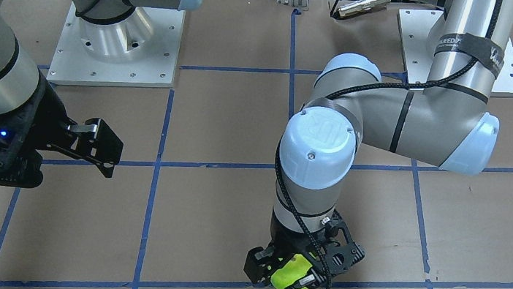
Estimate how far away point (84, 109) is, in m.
1.018
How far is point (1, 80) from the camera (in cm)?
44.4
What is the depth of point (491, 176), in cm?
98.6
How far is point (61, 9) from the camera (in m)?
1.148
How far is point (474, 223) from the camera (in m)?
0.931
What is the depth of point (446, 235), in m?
0.911
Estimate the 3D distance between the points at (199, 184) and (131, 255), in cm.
17.5
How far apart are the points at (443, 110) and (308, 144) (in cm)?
16.7
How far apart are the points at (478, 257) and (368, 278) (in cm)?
20.1
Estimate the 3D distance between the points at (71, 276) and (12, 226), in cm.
15.2
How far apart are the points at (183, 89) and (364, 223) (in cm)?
47.3
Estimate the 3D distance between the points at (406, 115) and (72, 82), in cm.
78.6
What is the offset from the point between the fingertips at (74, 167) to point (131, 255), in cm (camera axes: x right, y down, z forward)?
-1.1, 13.3, 21.9
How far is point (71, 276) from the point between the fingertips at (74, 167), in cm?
27.3
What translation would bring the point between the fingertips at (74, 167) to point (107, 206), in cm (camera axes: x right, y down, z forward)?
-7.1, 4.9, 26.0
